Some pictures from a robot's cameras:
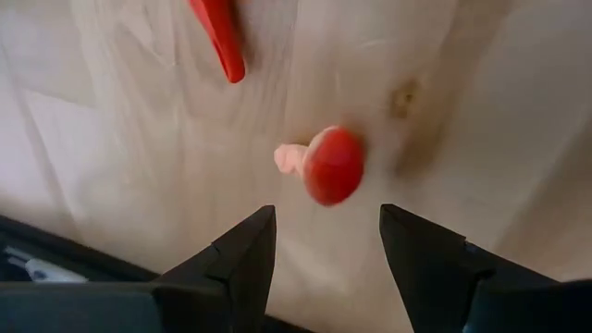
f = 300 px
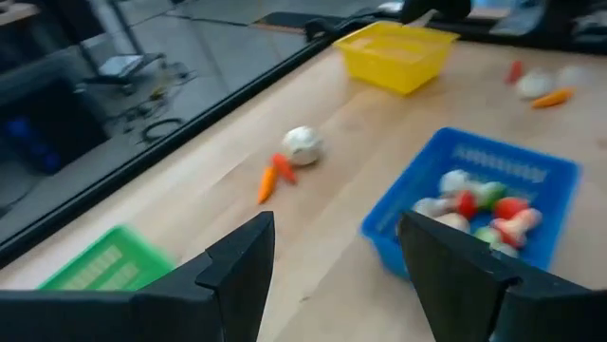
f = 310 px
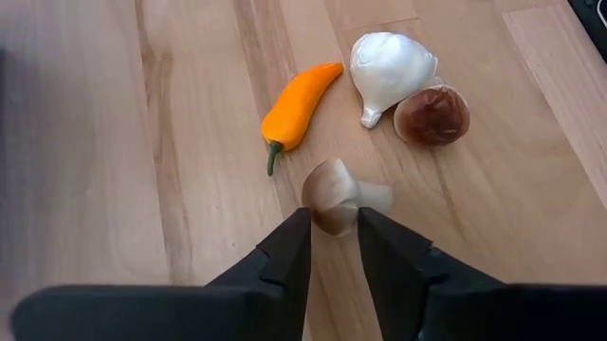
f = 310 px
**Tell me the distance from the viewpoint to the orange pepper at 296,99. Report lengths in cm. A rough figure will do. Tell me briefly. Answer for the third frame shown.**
It's 13 centimeters away.

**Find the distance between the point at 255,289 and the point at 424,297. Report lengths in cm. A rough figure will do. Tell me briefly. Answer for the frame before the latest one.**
5 centimeters or so.

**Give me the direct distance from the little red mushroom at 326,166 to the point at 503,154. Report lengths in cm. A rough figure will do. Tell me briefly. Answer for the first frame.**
About 6 centimeters, straight-line.

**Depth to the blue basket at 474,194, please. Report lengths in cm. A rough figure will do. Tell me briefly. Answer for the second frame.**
The camera is 29 centimeters from the blue basket at 474,194.

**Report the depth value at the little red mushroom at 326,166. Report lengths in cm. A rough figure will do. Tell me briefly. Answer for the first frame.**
Around 10 centimeters.

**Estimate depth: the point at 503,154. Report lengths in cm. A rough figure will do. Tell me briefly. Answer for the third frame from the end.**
10 centimeters from the camera.

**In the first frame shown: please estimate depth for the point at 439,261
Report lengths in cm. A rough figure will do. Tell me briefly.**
It's roughly 7 centimeters from the lens.

